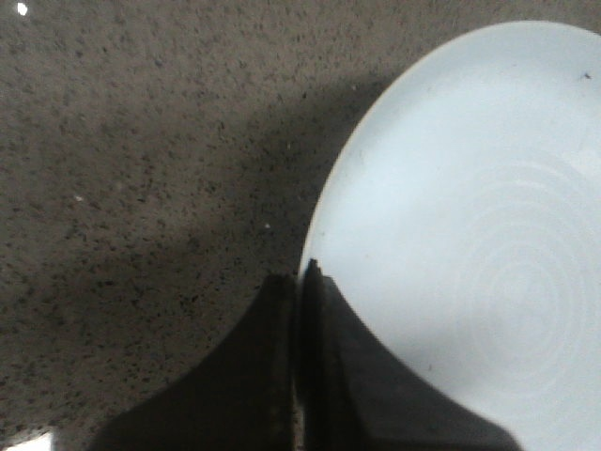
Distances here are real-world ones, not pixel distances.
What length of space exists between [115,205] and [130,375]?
0.066 metres

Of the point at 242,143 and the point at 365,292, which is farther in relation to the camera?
the point at 242,143

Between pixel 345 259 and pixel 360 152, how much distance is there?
1.48 inches

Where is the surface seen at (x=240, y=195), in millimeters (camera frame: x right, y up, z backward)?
(-27, 4, -204)

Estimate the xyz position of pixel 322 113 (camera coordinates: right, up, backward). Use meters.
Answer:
(0.010, 0.045, -0.226)

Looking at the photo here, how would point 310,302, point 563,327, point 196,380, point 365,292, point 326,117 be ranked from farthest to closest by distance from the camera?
point 326,117 > point 563,327 > point 365,292 > point 310,302 > point 196,380

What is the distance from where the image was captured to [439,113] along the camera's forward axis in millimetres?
170

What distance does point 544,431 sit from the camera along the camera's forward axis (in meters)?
0.179

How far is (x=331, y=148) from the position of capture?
22.3cm

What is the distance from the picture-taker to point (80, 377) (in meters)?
0.170

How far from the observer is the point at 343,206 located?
15.9cm

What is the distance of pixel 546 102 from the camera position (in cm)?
18.3

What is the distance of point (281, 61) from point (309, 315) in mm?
152

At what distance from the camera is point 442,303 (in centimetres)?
17.1

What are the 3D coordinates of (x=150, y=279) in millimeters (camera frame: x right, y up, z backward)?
(-60, -30, -185)

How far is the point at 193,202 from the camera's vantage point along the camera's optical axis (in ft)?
0.646

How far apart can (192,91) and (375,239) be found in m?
0.107

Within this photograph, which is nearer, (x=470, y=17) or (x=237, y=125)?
(x=237, y=125)

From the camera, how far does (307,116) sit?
0.223 m

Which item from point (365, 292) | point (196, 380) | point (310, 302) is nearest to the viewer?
point (196, 380)

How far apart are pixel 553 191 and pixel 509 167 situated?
0.023 meters

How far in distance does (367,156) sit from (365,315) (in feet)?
0.183

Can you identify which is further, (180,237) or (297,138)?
(297,138)
